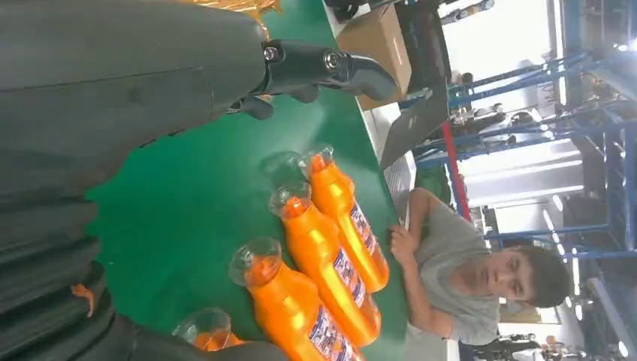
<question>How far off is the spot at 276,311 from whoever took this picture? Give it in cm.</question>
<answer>roughly 32.9 centimetres</answer>
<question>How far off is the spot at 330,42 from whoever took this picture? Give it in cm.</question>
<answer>roughly 75.2 centimetres</answer>
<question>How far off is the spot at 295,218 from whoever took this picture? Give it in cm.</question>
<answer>roughly 40.6 centimetres</answer>
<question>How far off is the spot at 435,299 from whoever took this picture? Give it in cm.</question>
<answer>roughly 97.2 centimetres</answer>
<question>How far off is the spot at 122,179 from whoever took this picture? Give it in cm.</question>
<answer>roughly 25.4 centimetres</answer>
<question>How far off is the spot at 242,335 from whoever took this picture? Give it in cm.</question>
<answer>roughly 32.6 centimetres</answer>
